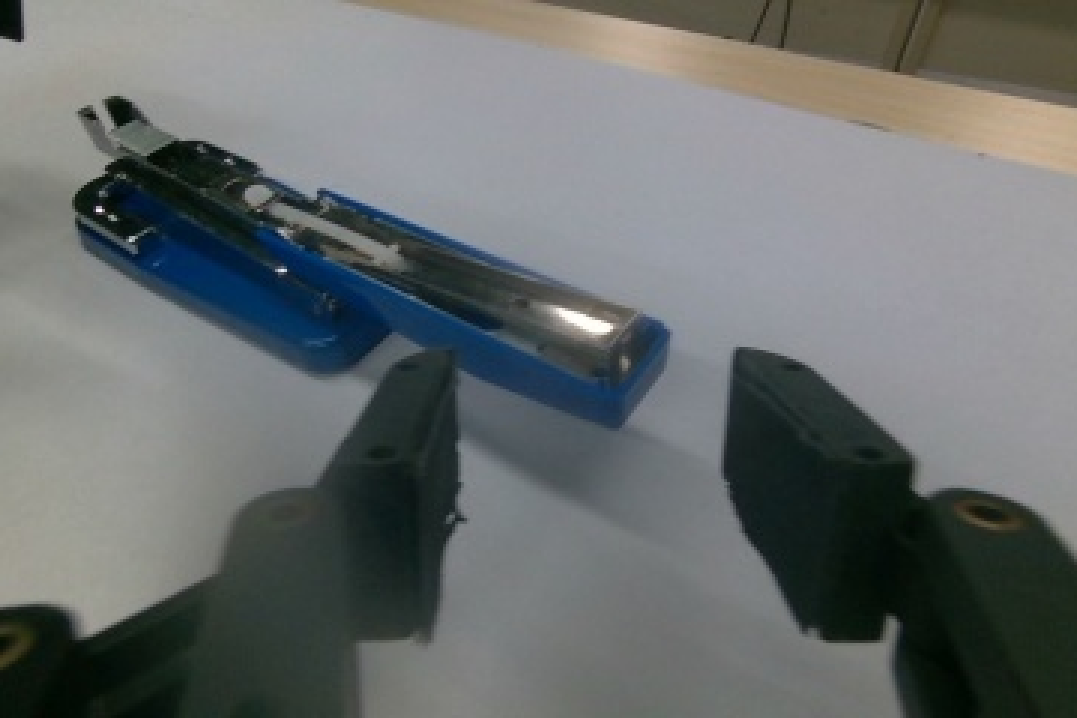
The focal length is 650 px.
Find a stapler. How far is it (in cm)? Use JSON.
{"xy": [246, 300], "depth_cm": 19.1}
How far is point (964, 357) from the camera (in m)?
0.17
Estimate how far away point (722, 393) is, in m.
0.17
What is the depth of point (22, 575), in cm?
14.6
